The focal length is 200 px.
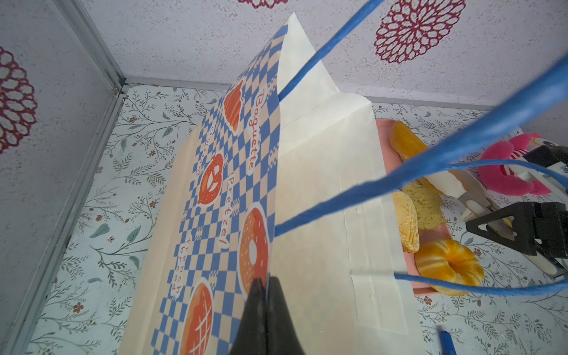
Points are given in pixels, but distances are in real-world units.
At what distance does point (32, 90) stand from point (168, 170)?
262 millimetres

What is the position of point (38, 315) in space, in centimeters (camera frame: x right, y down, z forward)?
(-36.2, 20.8, 31.3)

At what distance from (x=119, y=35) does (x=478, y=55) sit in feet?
2.913

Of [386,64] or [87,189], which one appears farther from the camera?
[386,64]

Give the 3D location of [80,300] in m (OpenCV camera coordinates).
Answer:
(-0.307, 0.191, 0.326)

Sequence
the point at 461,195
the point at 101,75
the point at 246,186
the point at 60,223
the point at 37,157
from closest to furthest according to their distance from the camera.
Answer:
the point at 246,186 → the point at 461,195 → the point at 37,157 → the point at 60,223 → the point at 101,75

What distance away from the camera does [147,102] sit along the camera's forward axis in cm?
50.2

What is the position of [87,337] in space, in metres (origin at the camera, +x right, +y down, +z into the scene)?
(-0.279, 0.236, 0.308)

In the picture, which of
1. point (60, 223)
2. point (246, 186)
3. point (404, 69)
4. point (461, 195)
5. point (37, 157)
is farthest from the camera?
point (404, 69)

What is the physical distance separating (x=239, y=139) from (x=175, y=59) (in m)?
0.490

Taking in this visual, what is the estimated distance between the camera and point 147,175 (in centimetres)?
42.5

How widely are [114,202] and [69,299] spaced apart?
159 mm

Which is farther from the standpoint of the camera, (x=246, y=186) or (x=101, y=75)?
(x=101, y=75)

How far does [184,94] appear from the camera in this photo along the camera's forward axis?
0.524 metres

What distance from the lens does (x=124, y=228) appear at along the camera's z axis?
377mm

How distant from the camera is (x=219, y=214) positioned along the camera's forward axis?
0.154 metres

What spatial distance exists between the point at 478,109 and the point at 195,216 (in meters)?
0.849

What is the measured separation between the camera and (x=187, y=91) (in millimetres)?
529

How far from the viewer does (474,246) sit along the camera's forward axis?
1.390 ft

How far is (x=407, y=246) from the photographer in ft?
1.157

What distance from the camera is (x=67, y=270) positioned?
341 millimetres

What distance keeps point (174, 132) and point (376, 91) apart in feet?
1.907

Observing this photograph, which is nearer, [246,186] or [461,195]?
[246,186]
